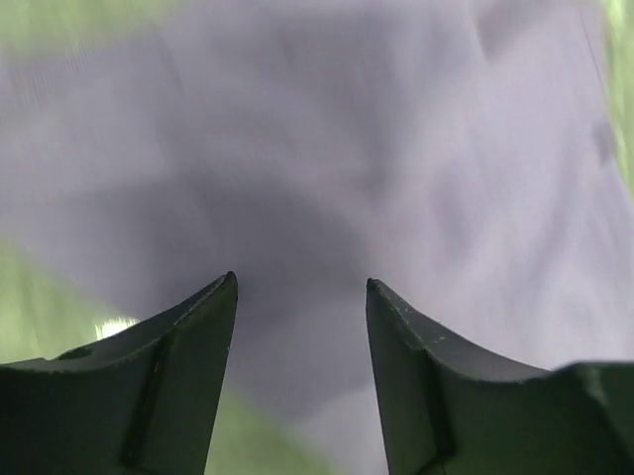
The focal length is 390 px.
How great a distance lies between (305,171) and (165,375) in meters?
0.102

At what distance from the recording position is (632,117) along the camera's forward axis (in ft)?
0.670

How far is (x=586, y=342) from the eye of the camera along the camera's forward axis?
0.237 metres

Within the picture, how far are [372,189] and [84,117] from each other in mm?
114

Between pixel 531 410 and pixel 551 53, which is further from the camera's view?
pixel 551 53

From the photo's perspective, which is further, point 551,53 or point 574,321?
point 574,321

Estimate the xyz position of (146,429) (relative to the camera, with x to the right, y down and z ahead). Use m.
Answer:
(-0.032, 0.036, 0.073)

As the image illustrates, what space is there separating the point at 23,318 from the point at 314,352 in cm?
11.8

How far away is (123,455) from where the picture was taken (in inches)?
2.74

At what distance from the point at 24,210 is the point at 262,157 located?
0.087 metres

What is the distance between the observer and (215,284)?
0.432ft

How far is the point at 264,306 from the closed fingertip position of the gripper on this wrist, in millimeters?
29

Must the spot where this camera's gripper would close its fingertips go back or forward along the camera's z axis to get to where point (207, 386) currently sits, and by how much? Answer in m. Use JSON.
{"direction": "back", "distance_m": 0.037}

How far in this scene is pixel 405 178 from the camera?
17.5 centimetres

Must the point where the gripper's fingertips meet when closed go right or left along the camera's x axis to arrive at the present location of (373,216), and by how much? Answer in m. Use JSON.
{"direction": "right", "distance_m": 0.032}

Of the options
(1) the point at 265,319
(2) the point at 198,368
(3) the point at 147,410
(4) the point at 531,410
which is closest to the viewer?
(4) the point at 531,410

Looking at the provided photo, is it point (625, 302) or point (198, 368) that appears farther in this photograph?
point (625, 302)

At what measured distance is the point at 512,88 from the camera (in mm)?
180

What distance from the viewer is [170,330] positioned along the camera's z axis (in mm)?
91

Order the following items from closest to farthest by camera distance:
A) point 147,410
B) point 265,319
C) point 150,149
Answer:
1. point 147,410
2. point 150,149
3. point 265,319

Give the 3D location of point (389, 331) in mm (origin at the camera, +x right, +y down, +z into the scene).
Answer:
(20, 24, 102)

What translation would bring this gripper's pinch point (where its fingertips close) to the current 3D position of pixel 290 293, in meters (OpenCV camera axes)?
(-0.005, 0.006, 0.023)

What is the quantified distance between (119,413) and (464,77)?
17.8 centimetres

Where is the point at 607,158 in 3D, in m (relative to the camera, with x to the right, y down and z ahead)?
(0.157, -0.044, 0.206)

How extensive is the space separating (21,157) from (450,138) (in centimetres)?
17.0

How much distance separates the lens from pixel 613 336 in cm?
24.3

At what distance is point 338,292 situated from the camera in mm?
179
